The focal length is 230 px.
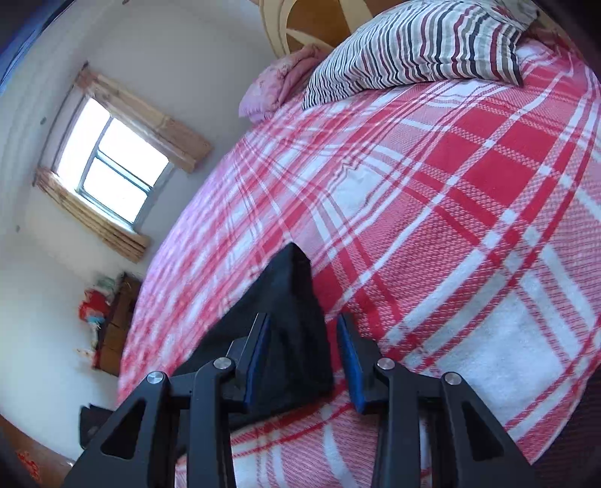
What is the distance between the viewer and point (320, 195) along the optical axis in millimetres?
227

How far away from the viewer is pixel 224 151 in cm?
201.6

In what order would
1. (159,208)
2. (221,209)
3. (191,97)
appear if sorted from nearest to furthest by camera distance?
1. (221,209)
2. (191,97)
3. (159,208)

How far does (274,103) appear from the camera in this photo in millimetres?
829

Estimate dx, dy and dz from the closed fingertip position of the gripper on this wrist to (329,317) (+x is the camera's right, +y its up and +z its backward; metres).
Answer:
(0.015, 0.002, -0.002)

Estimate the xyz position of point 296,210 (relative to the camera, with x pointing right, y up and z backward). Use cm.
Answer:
(-0.8, 5.5, -26.2)

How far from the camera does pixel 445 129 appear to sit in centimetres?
12.5

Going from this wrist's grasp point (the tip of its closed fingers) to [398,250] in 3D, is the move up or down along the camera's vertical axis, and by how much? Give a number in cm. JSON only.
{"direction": "up", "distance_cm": 4.0}

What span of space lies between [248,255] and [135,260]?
8.801 feet

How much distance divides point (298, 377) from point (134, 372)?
927 mm

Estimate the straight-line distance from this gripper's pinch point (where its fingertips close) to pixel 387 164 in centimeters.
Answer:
13.2

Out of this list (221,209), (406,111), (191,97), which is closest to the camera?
(406,111)

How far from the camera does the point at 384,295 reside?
0.351ft

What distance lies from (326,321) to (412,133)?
0.533 feet

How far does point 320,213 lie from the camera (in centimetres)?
20.5

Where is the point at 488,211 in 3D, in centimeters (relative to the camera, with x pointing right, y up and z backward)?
(8.4, 2.1, -7.8)

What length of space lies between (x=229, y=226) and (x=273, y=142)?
295 mm

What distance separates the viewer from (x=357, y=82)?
356 mm

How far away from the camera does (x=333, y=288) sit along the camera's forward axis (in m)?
0.14

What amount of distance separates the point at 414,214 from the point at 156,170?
2.63 metres

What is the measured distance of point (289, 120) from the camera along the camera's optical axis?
24.35 inches

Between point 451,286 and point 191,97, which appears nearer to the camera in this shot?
point 451,286

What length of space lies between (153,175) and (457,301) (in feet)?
8.82

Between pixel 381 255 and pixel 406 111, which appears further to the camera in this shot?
pixel 406 111

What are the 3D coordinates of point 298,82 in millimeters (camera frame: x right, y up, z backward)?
(-21, 778, -803)

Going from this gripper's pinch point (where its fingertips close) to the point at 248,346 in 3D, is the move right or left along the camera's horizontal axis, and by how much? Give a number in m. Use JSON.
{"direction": "left", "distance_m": 0.024}

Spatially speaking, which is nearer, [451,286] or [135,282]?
[451,286]
